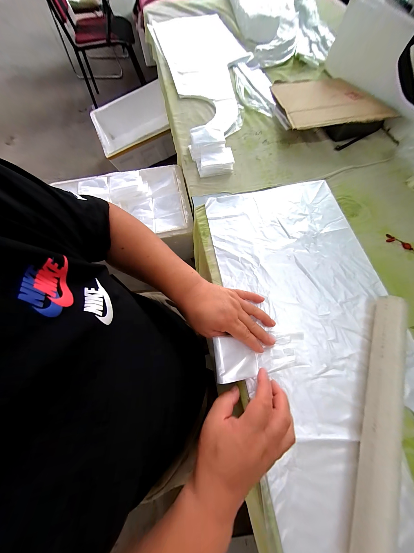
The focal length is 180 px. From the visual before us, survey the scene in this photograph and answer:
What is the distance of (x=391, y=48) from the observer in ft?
1.610

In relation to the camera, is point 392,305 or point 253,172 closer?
point 392,305

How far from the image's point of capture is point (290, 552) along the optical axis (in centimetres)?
22.2

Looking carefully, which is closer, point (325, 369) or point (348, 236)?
point (325, 369)

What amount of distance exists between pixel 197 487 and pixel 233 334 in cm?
17.4

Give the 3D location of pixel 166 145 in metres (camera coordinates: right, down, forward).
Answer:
(-0.269, -0.863, 1.160)

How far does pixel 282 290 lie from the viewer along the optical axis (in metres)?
0.350

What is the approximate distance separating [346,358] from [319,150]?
519mm

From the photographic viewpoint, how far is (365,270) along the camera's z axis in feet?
1.162

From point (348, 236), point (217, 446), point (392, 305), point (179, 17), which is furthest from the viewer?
point (179, 17)

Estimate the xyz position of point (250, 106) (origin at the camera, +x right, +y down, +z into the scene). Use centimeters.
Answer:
(14.2, -54.9, 56.7)

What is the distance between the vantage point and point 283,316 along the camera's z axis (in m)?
0.332

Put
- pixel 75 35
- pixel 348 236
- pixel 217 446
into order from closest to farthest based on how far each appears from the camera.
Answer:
pixel 217 446 → pixel 348 236 → pixel 75 35

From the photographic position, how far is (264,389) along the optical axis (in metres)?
0.232

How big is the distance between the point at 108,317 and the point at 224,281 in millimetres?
231

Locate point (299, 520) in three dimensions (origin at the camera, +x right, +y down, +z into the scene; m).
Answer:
(0.122, 0.323, 0.233)

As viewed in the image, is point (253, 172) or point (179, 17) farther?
point (179, 17)

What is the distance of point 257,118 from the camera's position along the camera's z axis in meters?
0.536

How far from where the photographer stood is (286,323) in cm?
32.7

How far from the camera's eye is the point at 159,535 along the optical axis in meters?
0.185

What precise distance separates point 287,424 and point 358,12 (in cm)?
97.3

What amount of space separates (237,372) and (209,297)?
0.397 feet

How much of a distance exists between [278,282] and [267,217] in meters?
0.159
